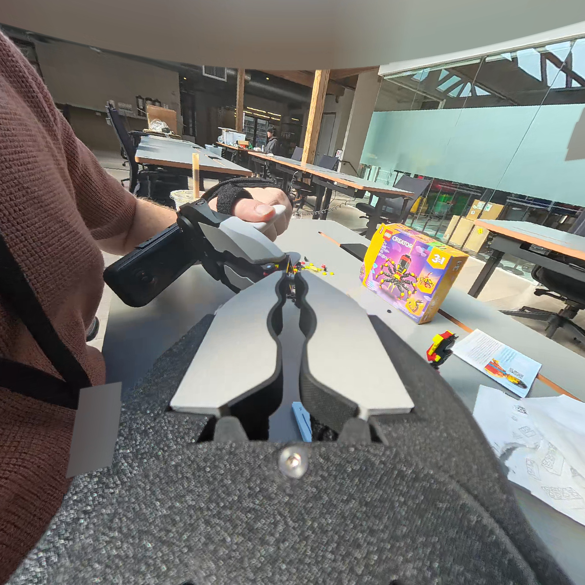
Tell me the distance from the viewpoint to the point at (x=408, y=296).
(A) 19 in (B) 12 in
A
Which is further into the scene, the point at (x=155, y=243) or the point at (x=217, y=157)?
(A) the point at (x=217, y=157) (B) the point at (x=155, y=243)
A
Does the camera see the point at (x=160, y=150) from a shorter distance than the point at (x=486, y=366)?
(A) No (B) Yes
A
What depth does the camera see the point at (x=433, y=189) at?
(A) 161 in (B) 86 in (C) 300 in (D) 46 in
A
distance from camera to the point at (x=1, y=222)?
(A) 14 in (B) 6 in (C) 20 in (D) 9 in
B
